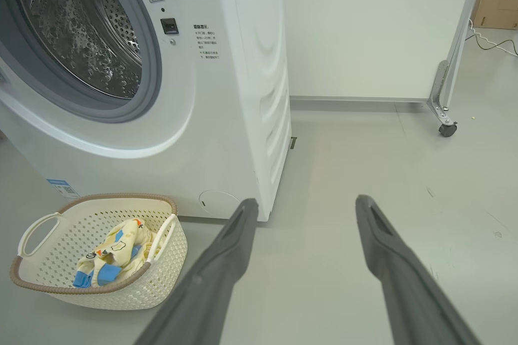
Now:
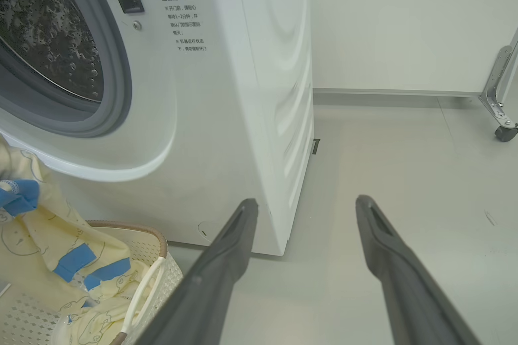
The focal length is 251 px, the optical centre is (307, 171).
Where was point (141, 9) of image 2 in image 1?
[176, 32]
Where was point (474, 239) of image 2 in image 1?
[417, 207]
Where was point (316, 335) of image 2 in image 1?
[294, 278]
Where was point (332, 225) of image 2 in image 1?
[307, 201]
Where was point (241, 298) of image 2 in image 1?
hidden
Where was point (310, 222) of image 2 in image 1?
[289, 200]
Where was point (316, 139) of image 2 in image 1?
[293, 137]
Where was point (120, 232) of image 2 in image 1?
[134, 204]
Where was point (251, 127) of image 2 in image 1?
[245, 111]
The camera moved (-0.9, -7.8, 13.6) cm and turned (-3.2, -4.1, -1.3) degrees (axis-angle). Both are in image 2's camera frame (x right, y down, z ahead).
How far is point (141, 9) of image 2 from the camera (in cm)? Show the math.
Same point in image 1: (176, 32)
Lens distortion: too large to triangulate
Depth by eye ≈ 21.8 cm
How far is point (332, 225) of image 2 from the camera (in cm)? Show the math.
Same point in image 1: (307, 201)
Lens distortion: small
Without the rotation = (307, 201) rotated by (3.2, 4.1, 1.3) degrees = (324, 187)
Disparity in y = 187 − 225 = -38 px
Pixels from centre = 187 − 171 = 16 px
Depth = (focal length × move down − pixels from centre × move ahead) ÷ disparity = (251 × (-7.8) − 16 × 13.6) ÷ (-38) = (-1957.8 − 217.6) ÷ (-38) = -2175.4 ÷ (-38) = 57.2 cm
